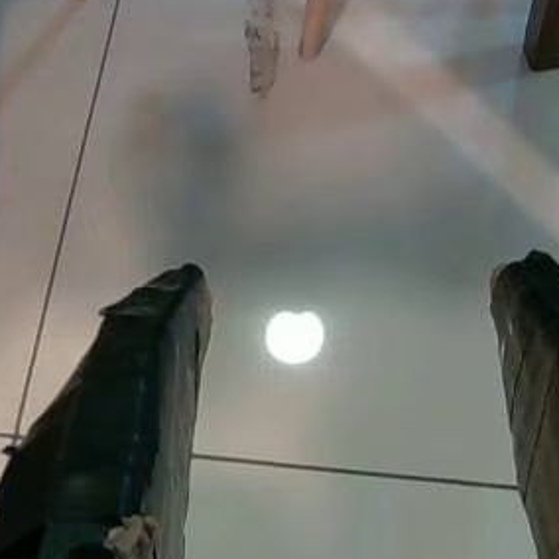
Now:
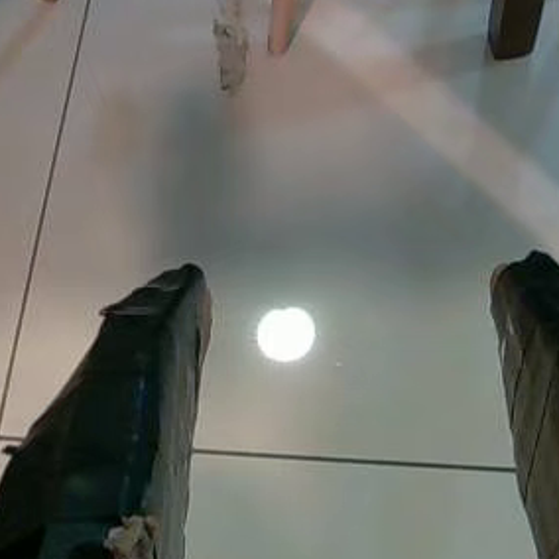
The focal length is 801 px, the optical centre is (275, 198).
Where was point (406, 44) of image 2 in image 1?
[439, 51]
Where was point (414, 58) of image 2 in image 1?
[447, 66]
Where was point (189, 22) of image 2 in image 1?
[220, 23]
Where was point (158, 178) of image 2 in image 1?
[184, 179]
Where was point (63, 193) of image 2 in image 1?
[89, 191]
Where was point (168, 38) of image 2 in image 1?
[198, 38]
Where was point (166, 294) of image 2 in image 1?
on the gripper
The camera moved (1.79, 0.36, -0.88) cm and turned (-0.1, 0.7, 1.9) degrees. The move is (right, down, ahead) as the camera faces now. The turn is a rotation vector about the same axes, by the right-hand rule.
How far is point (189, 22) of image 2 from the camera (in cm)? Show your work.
Match in image 1: (220, 23)
Lens distortion: small
With the camera's turn undone = (220, 23) rotated by (0.1, -0.7, -1.9) degrees = (204, 23)
Parallax in x = 204 − 189 = 15 px
Pixels from centre = 204 − 275 = -71 px
Depth = (focal length × move right − pixels from centre × move ahead) ÷ parallax = (801 × 1.79 − (-71) × (-0.88)) ÷ 15 = (1433.79 − 62.48) ÷ 15 = 1371.31 ÷ 15 = 91.4 cm
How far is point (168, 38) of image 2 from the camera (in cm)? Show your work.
Match in image 1: (198, 38)
Lens distortion: small
With the camera's turn undone = (198, 38) rotated by (0.1, -0.7, -1.9) degrees = (183, 39)
Parallax in x = 183 − 168 = 15 px
Pixels from centre = 183 − 275 = -92 px
Depth = (focal length × move right − pixels from centre × move ahead) ÷ parallax = (801 × 1.79 − (-92) × (-0.88)) ÷ 15 = (1433.79 − 80.96) ÷ 15 = 1352.83 ÷ 15 = 90.2 cm
